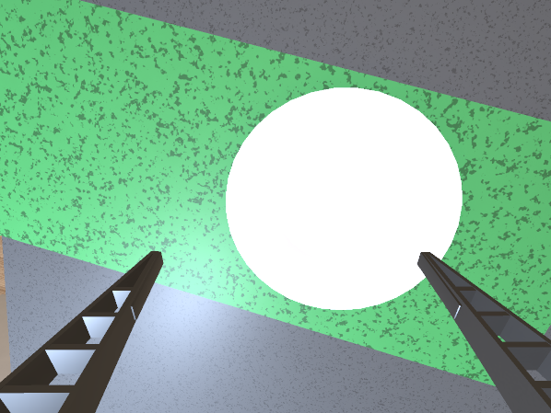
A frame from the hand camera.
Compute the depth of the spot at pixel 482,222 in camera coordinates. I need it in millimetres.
Its depth is about 240 mm.
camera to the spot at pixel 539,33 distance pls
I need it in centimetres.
Roughly 20.2 cm.
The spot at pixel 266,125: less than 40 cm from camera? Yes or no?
yes
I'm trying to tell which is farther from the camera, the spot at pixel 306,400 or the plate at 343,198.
The spot at pixel 306,400 is further.
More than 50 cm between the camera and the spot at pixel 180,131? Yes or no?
no
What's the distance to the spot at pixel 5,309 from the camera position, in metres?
It's roughly 1.234 m from the lens.
